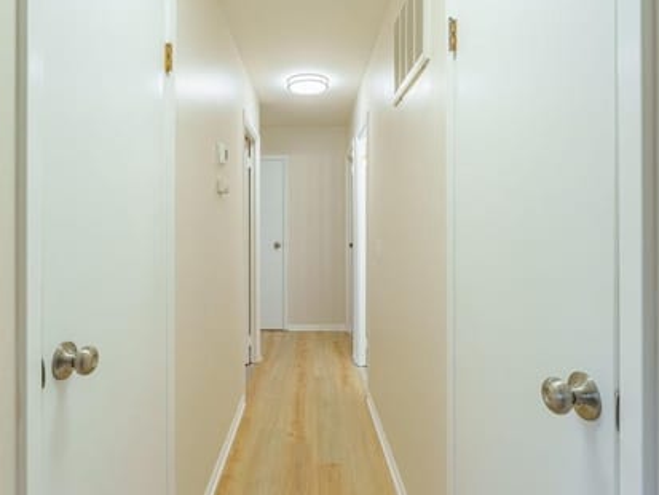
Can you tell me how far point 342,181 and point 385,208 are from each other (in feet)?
9.07

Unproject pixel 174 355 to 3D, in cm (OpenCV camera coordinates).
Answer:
(-53, 36, 153)

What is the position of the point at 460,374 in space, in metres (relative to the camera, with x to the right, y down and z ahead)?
(0.36, 0.35, 1.30)

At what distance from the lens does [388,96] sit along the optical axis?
2.40 meters

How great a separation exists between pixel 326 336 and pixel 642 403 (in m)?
4.52

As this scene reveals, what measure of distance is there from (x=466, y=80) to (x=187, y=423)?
1.51m

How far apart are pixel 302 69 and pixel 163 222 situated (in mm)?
2303

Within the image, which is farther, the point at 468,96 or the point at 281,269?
the point at 281,269

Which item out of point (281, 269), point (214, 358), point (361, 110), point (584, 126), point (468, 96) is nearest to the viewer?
point (584, 126)

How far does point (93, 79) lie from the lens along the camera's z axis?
952 mm

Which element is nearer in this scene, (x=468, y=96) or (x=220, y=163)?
(x=468, y=96)

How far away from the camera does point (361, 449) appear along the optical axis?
256 centimetres

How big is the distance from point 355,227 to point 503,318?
10.5ft

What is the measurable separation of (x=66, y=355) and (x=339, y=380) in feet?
9.74

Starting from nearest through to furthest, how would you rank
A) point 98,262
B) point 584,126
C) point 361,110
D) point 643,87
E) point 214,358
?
1. point 643,87
2. point 584,126
3. point 98,262
4. point 214,358
5. point 361,110

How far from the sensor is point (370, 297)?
3.27m

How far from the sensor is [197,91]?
1.80m

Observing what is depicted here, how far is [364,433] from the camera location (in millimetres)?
2766

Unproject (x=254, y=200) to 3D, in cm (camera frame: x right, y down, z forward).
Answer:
(-69, -43, 402)

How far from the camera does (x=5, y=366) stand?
2.40ft

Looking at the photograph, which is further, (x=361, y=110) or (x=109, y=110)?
(x=361, y=110)

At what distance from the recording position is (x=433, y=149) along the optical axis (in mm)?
1543

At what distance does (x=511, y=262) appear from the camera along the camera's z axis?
0.99m
